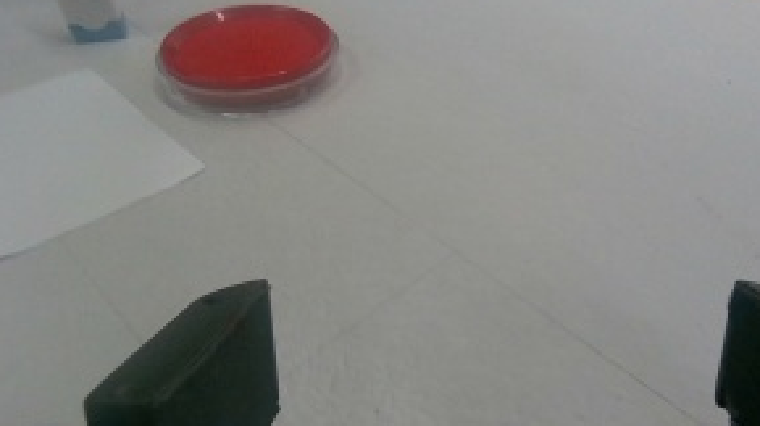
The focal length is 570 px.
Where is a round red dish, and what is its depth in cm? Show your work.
Position in the image: (248, 53)
Edge pixels: (159, 56), (332, 56)
Size in the image = 332 − 159 = 173 px
Real size ≈ 7.5 cm
Depth = focal length × real size ÷ size in the image = 570 × 7.5 ÷ 173 = 24.7 cm
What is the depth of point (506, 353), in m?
0.163
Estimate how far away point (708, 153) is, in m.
0.232
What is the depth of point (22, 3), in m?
0.311
